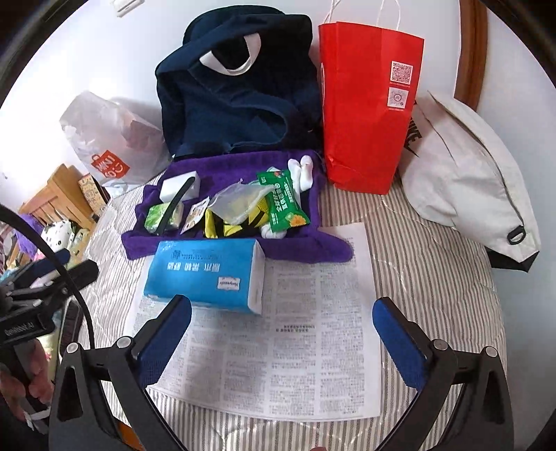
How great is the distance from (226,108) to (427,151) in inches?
16.19

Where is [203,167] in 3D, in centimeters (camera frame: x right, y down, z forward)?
(-17.0, -14.9, 42.1)

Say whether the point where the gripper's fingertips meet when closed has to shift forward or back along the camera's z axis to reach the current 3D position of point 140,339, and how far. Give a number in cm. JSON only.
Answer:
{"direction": "back", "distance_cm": 6.5}

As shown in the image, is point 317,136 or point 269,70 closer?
point 269,70

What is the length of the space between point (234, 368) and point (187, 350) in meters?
0.072

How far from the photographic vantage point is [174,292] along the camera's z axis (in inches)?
9.12

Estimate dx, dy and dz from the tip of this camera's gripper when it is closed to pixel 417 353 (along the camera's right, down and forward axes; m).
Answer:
(0.050, 0.008, -0.069)

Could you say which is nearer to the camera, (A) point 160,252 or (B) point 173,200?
(A) point 160,252

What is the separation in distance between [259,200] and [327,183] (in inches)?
5.97

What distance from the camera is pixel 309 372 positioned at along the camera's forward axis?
0.694ft

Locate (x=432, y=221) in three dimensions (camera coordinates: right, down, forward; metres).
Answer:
(0.261, -0.025, 0.305)

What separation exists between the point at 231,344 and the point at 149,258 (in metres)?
0.226

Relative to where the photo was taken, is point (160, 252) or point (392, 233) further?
point (392, 233)

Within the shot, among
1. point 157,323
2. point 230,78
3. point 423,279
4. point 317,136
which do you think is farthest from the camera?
point 317,136

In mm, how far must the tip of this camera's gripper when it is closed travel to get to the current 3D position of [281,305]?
147

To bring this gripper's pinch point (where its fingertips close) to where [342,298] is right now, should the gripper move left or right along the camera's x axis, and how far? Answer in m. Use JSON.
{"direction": "right", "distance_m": 0.076}

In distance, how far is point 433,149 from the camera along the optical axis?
0.830 ft

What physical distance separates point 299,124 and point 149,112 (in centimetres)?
44.9

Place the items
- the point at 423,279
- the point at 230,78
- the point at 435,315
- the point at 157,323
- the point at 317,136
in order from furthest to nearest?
the point at 317,136
the point at 230,78
the point at 423,279
the point at 435,315
the point at 157,323

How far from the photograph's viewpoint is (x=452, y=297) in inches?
9.01

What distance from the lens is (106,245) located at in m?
0.381

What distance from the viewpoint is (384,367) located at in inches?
7.82

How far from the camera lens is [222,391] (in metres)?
0.205

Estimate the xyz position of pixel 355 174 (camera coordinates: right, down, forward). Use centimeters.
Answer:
(11.7, -10.0, 31.9)

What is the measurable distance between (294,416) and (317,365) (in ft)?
0.232

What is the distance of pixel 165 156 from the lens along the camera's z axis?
478 millimetres

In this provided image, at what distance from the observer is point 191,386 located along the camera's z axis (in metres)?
0.209
